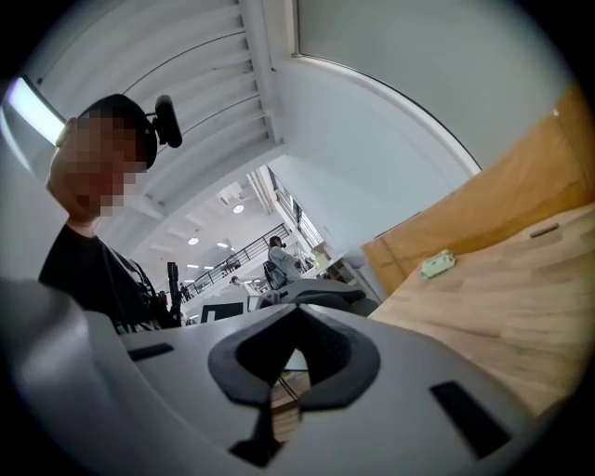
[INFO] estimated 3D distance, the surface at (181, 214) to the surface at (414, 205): 2.63 m
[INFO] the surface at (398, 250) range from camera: 0.89 m
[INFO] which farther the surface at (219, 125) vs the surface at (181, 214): The surface at (181, 214)
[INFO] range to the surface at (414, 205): 0.68 m
